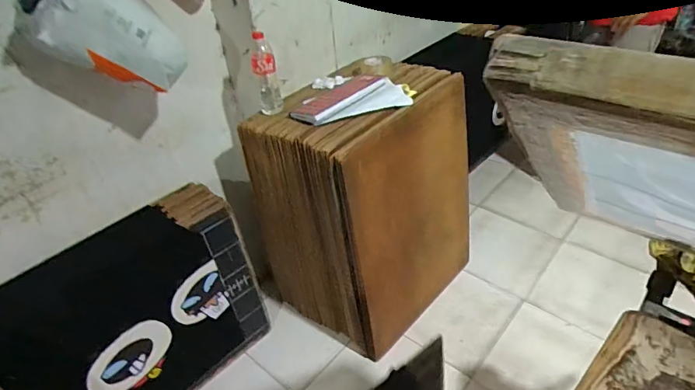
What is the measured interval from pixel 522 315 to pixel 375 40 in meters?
1.264

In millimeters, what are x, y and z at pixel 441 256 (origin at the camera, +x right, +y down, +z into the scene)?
(345, 226, 1642)

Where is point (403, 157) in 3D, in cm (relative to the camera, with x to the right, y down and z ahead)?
(16.0, -10.9, 129.7)

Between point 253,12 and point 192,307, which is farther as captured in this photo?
point 192,307

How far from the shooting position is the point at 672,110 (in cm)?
27.0

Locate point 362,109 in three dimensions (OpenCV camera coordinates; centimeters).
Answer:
(4.3, -24.5, 128.2)

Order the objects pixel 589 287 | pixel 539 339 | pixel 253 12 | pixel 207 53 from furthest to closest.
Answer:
pixel 589 287 → pixel 539 339 → pixel 207 53 → pixel 253 12

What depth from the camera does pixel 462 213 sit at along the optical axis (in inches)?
65.03

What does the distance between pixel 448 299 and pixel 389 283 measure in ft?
1.362

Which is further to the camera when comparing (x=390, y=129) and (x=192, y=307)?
(x=192, y=307)

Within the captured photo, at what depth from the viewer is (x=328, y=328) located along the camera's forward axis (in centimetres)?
164.4

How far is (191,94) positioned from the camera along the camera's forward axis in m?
1.366

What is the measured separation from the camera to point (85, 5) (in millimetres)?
931

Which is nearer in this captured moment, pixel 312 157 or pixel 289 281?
pixel 312 157

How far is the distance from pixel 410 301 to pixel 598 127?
53.00 inches

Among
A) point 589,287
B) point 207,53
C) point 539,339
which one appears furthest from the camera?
point 589,287

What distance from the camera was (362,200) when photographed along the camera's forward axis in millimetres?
1208

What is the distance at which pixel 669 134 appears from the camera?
290 mm

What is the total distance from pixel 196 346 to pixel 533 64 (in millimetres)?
1409

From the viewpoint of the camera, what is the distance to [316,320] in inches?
67.30

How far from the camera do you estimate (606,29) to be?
187.8 cm

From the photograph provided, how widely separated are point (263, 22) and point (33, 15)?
0.540 metres

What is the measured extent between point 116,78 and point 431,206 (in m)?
0.968
